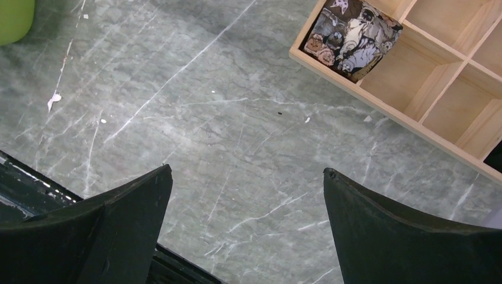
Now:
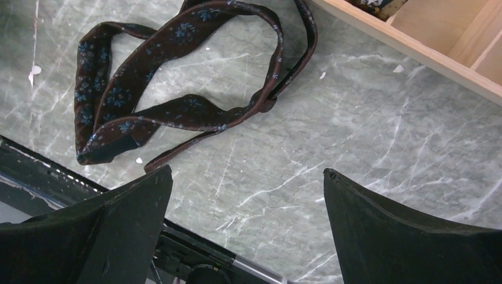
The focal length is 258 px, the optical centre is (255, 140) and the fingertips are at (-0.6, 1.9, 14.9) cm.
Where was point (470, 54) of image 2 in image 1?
[419, 112]
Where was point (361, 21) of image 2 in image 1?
[338, 81]
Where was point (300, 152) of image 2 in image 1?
[286, 184]
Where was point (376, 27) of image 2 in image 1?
[349, 87]
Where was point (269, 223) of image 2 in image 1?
[255, 249]
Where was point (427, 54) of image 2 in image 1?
[387, 110]
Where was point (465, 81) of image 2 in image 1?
[418, 132]
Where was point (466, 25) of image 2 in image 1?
[416, 90]
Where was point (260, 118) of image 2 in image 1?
[254, 153]
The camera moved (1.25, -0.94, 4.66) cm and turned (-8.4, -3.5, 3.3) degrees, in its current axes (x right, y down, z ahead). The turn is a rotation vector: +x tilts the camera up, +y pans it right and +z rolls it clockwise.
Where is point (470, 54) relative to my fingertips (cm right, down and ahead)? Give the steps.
Match in image 1: (419, 112)
Lens distortion: small
Without the rotation = (419, 112) rotated by (8.4, 3.5, -3.3) degrees = (444, 60)
Parallax in x = 444 − 470 = -26 px
Pixels from centre = 444 − 255 = 189 px
Depth = (focal length × move right − pixels from centre × move ahead) ÷ parallax = (258 × 1.25 − 189 × 4.66) ÷ (-26) = (322.5 − 880.74) ÷ (-26) = -558.24 ÷ (-26) = 21.5 cm
Right of the camera ≈ 18.2 cm
Down from the camera ≈ -7.3 cm
Offset = (right, down, depth) − fingertips = (18.2, -7.3, 21.5) − (-0.6, 1.9, 14.9) = (18.8, -9.2, 6.6) cm
Between the fingers? no
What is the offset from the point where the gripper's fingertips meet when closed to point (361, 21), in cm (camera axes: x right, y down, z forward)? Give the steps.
Match in image 1: (338, 81)
Lens distortion: small, but the parallax is too slight for a reliable depth
Depth by eye ≈ 20.4 cm
Right of the camera ≈ 8.5 cm
Down from the camera ≈ -9.6 cm
Offset = (right, down, depth) − fingertips = (8.5, -9.6, 20.4) − (-0.6, 1.9, 14.9) = (9.1, -11.5, 5.5) cm
Between the fingers? no
